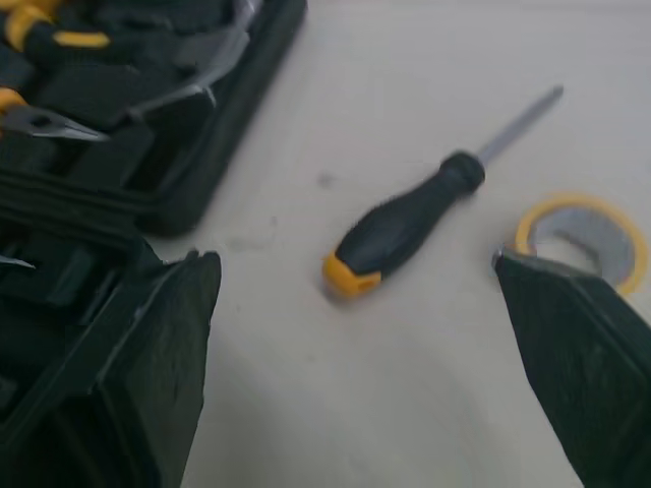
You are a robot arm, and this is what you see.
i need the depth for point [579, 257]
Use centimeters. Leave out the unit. 16
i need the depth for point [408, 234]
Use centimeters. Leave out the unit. 16
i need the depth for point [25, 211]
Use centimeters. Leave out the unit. 18
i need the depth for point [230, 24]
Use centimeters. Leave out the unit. 24
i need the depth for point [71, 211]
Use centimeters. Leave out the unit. 18
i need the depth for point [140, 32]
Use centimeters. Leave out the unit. 24
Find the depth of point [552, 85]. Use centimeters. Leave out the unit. 21
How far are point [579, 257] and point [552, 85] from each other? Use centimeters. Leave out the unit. 10
